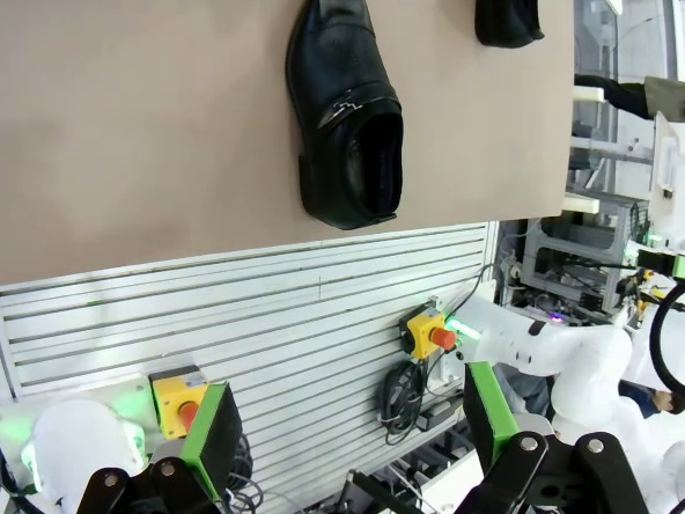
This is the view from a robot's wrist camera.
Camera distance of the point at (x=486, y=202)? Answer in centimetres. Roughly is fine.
The depth is 68 centimetres.
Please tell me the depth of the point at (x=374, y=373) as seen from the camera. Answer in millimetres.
Maybe 817 millimetres.
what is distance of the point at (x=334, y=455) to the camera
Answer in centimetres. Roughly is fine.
Roughly 80 centimetres.
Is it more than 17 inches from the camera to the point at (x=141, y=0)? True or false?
false
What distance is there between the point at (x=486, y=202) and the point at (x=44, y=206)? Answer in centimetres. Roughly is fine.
roughly 63 centimetres
